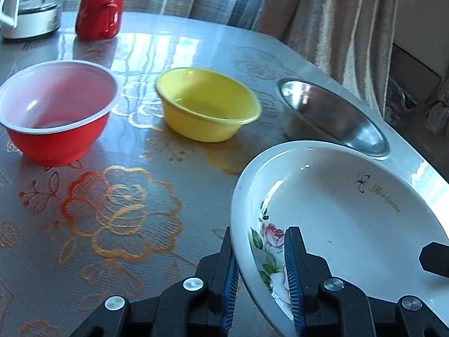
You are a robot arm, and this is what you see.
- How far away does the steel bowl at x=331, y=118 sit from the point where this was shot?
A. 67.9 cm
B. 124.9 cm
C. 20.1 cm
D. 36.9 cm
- D.
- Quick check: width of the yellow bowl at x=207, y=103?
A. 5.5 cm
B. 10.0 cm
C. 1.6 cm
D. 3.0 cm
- B.
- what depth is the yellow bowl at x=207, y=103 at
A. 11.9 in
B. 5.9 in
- A.
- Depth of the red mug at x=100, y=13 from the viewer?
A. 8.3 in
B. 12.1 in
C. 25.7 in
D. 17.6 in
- B.
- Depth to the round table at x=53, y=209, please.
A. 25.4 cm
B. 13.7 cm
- B.
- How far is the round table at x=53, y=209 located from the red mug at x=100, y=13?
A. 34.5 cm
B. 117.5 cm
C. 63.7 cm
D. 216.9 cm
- A.
